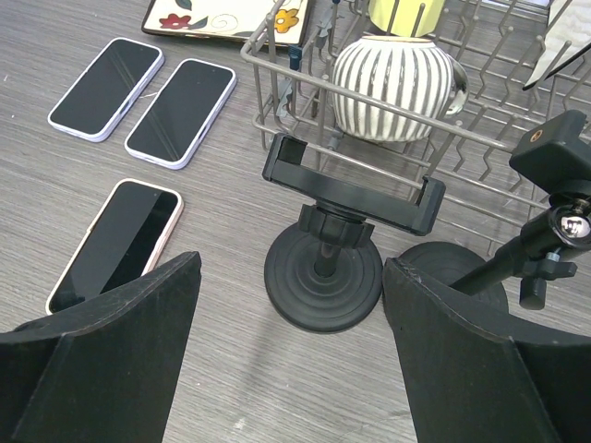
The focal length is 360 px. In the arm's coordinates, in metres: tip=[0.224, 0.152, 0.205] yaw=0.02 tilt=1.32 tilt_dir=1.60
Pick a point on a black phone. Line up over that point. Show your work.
Black phone: at (122, 245)
Going straight down, the gripper lands at: (297, 335)
Gap right in the picture ≈ -0.169 m
Gap up in the picture ≈ 0.079 m
Picture right, in the arm's axes = (cos(yaw), sin(yaw)) = (cos(0.02), sin(0.02)) = (1.000, 0.020)
Picture up, in the arm's axes = (-sin(yaw), cos(yaw)) = (-0.020, 1.000)
Move = gap right × picture right + gap up × picture up = -0.169 × (1.000, 0.020) + 0.079 × (-0.020, 1.000) = (-0.171, 0.076) m
New position = tip + move = (0.224, 0.152) + (-0.171, 0.076) = (0.053, 0.228) m
Distance to move = √((-0.171)² + 0.076²) = 0.187 m
Lined up to begin with (within 0.02 m)? 0.187 ≥ 0.02, so no
